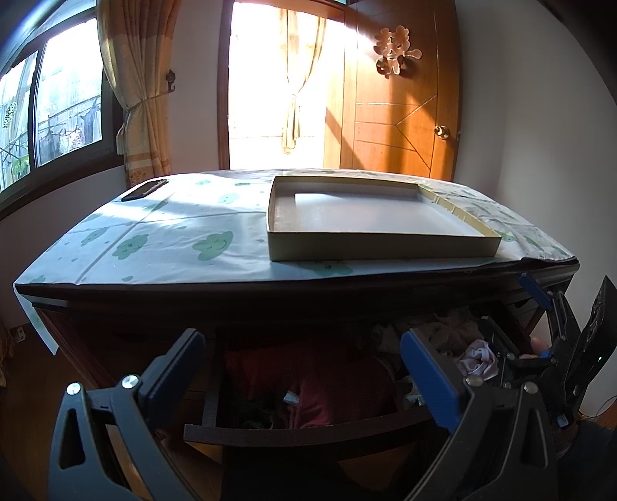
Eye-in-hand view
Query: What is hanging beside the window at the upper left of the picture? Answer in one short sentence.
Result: It is a tied-back curtain.
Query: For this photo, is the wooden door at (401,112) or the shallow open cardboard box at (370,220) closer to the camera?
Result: The shallow open cardboard box is the nearer one.
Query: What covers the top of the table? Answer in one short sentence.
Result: A pale tablecloth with green patterns covers it.
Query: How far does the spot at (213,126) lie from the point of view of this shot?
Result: The depth is 91.6 cm.
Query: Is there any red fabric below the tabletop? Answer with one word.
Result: Yes
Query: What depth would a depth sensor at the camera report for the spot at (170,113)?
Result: The camera is 77.1 cm from the spot at (170,113).
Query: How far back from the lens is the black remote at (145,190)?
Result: 43.6 cm from the camera.
